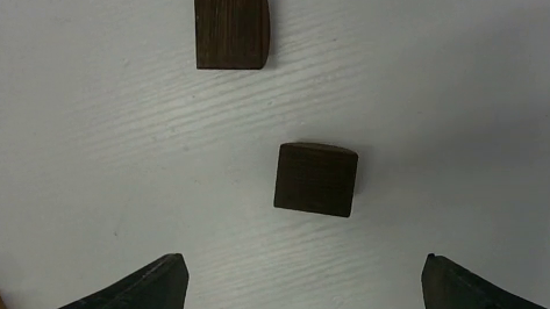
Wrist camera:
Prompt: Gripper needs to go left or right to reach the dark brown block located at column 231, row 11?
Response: Left

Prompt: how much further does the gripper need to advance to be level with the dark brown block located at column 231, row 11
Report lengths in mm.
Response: ~104 millimeters

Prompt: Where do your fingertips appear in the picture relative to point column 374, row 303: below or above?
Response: Above

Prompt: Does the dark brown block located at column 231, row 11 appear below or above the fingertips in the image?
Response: Above

